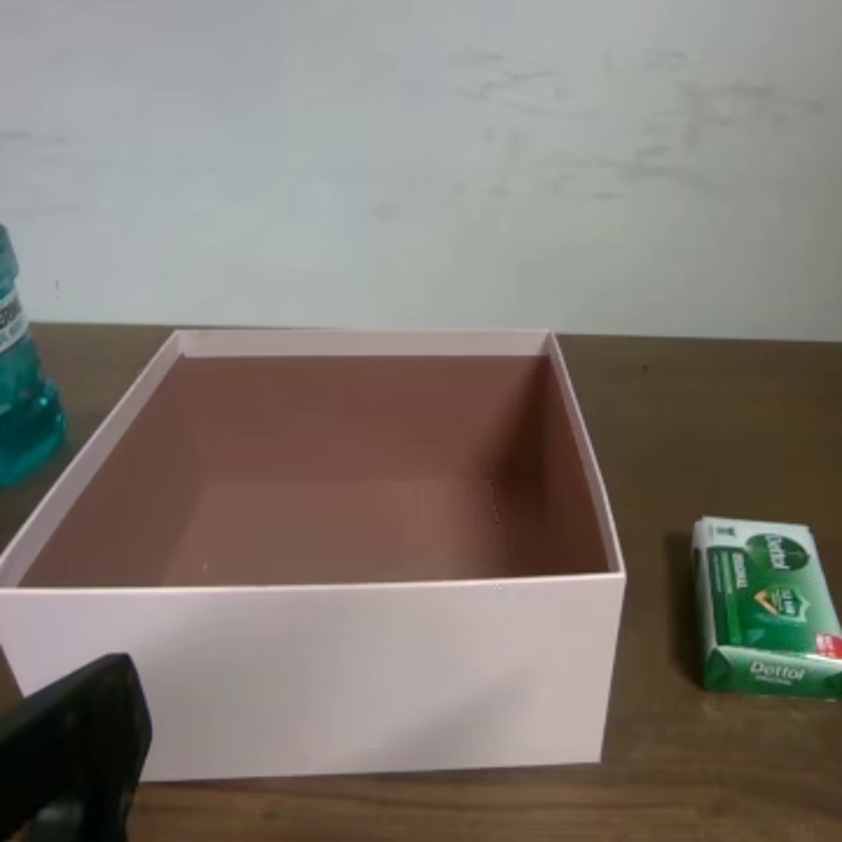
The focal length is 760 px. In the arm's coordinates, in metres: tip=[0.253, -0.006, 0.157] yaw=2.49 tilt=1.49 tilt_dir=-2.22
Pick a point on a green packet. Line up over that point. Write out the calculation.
Green packet: at (768, 623)
Spot straight below the gripper: below the image
Offset right in the image ≈ 0.108 m
Offset up in the image ≈ 0.164 m
Image right, in the arm's axes = (cos(yaw), sin(yaw)) = (cos(2.49), sin(2.49)) = (-0.795, 0.606)
Image up, in the arm's axes = (-sin(yaw), cos(yaw)) = (-0.606, -0.795)
Move = offset right × image right + offset up × image up = 0.108 × (-0.795, 0.606) + 0.164 × (-0.606, -0.795) = (-0.185, -0.065) m
New position = tip + move = (0.253, -0.006) + (-0.185, -0.065) = (0.068, -0.071) m
Distance to move = √((-0.185)² + (-0.065)²) = 0.196 m
Already lined up (within 0.02 m)? 0.196 ≥ 0.02, so no
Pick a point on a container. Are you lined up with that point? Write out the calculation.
Container: at (316, 534)
Spot straight below the gripper: below the image
Offset right in the image ≈ -0.097 m
Offset up in the image ≈ 0.246 m
Image right, in the arm's axes = (cos(yaw), sin(yaw)) = (cos(2.49), sin(2.49)) = (-0.795, 0.606)
Image up, in the arm's axes = (-sin(yaw), cos(yaw)) = (-0.606, -0.795)
Move = offset right × image right + offset up × image up = -0.097 × (-0.795, 0.606) + 0.246 × (-0.606, -0.795) = (-0.072, -0.254) m
New position = tip + move = (0.253, -0.006) + (-0.072, -0.254) = (0.181, -0.260) m
Distance to move = √((-0.072)² + (-0.254)²) = 0.264 m
Lined up (within 0.02 m)? 0.264 ≥ 0.02, so no
